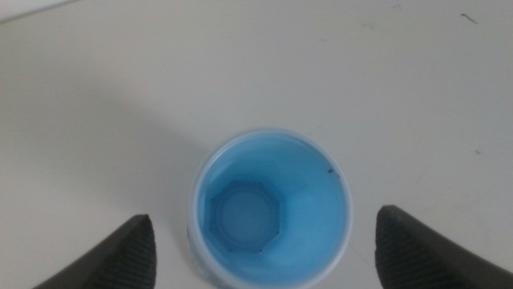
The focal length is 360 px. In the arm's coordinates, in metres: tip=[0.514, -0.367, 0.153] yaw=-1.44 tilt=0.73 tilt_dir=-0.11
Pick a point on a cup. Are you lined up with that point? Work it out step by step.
Cup: pixel (270, 210)
Where the gripper would land, going straight down: (231, 250)
Offset right in the picture ≈ 0.025 m
Offset up in the picture ≈ 0.024 m
Picture right, in the arm's axes = (cos(yaw), sin(yaw)) = (cos(-1.44), sin(-1.44)) = (0.130, -0.991)
Picture up, in the arm's axes = (-sin(yaw), cos(yaw)) = (0.991, 0.130)
Move = offset right * picture right + offset up * picture up = 0.025 * (0.130, -0.991) + 0.024 * (0.991, 0.130) = (0.027, -0.022) m
Target = tip + move = (0.514, -0.367) + (0.027, -0.022) = (0.541, -0.389) m
Distance to move = sqrt(0.027^2 + (-0.022)^2) = 0.035 m
Lined up (within 0.02 m)? 0.035 >= 0.02, so no
